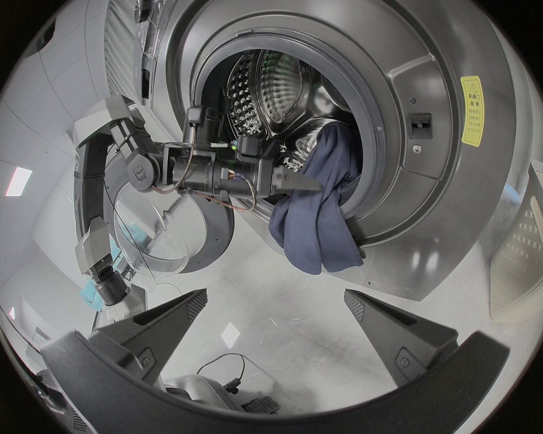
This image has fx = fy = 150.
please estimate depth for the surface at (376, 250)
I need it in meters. 0.220 meters.
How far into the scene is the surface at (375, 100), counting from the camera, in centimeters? 8.2 centimeters.
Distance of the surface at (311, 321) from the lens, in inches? 16.4 inches.
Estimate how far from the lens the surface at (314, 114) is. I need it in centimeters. 37.0 centimeters.
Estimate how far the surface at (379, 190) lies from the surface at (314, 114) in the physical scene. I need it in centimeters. 35.1 centimeters.
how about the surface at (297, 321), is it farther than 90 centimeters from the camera No.
